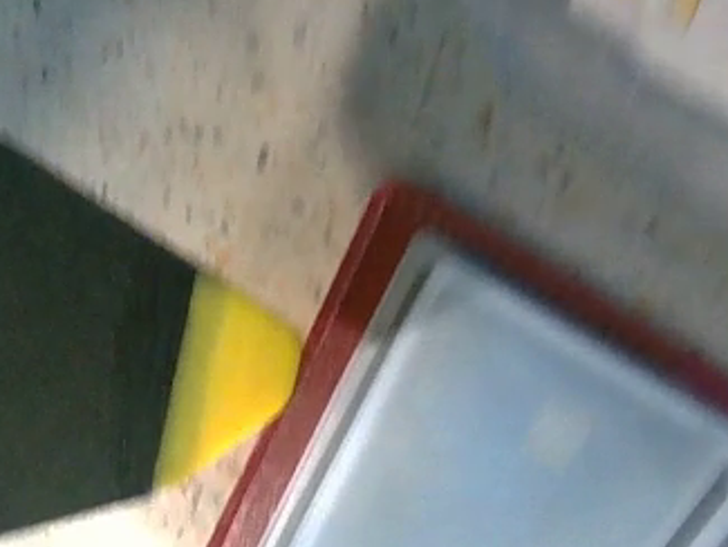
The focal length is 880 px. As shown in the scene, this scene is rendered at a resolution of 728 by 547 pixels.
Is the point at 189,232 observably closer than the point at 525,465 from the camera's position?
No

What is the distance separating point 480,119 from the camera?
0.15 metres

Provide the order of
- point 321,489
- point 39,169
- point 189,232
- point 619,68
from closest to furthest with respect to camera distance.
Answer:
point 39,169
point 619,68
point 321,489
point 189,232

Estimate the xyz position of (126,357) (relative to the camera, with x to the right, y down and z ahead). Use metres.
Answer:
(-0.034, 0.012, 0.123)

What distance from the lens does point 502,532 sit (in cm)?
15.0

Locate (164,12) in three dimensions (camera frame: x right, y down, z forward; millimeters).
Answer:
(-41, -54, 184)

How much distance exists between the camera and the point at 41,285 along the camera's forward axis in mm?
116

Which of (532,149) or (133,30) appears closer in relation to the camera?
(532,149)

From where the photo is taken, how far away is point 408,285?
0.15 meters

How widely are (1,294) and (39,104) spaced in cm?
10.8

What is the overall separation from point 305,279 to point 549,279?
0.164 feet

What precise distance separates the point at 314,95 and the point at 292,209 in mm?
22

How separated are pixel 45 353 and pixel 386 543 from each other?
0.253ft

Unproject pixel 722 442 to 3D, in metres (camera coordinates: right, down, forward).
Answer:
(0.053, 0.025, 0.132)

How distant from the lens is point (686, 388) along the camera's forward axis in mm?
137

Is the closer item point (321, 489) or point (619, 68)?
point (619, 68)

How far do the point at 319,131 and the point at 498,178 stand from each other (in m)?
0.04

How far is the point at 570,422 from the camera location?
0.14 metres

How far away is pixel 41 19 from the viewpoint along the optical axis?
0.20 m

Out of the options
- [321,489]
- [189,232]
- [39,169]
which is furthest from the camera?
[189,232]

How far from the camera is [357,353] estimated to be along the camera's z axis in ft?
0.53

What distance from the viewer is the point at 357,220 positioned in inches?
6.59

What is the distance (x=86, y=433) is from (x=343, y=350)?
5.7cm
